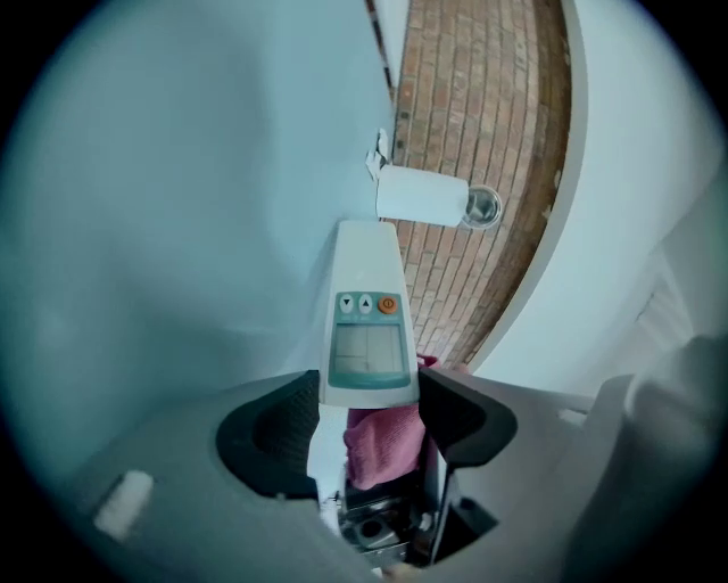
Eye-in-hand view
The direct distance between the white bin located at (418, 195) and pixel (320, 247) works out to 0.321 meters.
Compared with the remote control located at (366, 325), pixel (428, 188) is farther from the lens by 0.254 meters.
The white bin located at (418, 195) is at a depth of 0.364 meters.
As the crow flies, the remote control located at (366, 325) to pixel (309, 173) is 0.111 meters.
The distance between the lens and pixel (365, 164) is 0.236 meters.
